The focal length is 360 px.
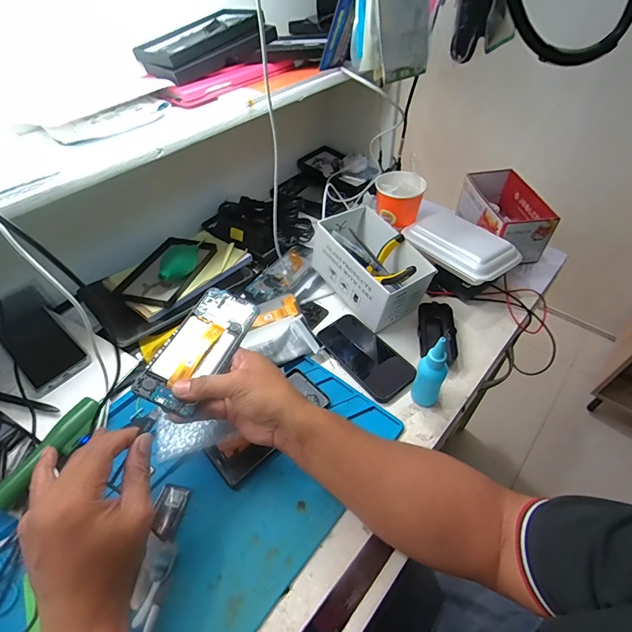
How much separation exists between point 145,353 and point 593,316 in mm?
1596

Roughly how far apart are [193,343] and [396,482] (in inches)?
10.20

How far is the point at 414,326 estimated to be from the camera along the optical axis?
564 millimetres

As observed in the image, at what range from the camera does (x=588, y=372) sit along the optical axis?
1349mm

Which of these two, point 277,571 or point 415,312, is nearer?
point 277,571

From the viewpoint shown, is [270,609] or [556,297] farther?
[556,297]

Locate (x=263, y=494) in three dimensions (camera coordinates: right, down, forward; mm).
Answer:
(-61, 206, 421)

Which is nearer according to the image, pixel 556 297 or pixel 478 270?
pixel 478 270

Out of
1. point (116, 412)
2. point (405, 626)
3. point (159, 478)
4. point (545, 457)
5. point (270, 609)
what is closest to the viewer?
point (270, 609)

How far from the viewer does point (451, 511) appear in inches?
13.49

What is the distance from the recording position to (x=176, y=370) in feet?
1.283

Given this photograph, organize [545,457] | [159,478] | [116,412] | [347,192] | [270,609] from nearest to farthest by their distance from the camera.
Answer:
[270,609], [159,478], [116,412], [347,192], [545,457]

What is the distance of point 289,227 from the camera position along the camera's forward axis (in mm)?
682

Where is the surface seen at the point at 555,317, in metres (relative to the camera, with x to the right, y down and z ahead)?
(0.968, 0.008, 1.467)

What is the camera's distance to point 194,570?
1.227 ft

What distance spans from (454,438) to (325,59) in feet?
3.662

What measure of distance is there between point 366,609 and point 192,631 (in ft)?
0.560

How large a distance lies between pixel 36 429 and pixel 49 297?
23.4 cm

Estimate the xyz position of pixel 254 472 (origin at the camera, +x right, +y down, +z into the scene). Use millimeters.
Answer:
(-74, 188, 437)

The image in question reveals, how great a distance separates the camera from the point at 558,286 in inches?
55.41

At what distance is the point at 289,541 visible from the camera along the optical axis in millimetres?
390

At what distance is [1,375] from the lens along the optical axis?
51.8 centimetres

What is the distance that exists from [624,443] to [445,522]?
120.2cm
